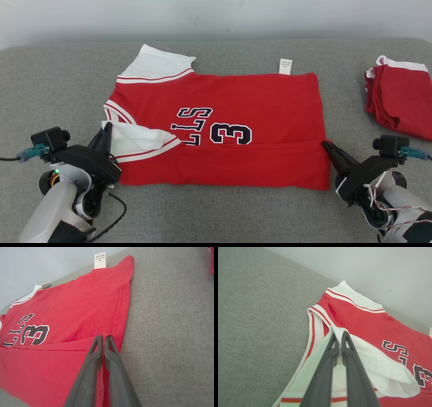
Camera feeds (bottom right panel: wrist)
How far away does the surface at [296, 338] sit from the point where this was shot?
15.1 cm
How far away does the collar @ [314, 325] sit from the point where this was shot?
17.5 cm
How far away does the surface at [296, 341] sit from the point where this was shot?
15.0 cm
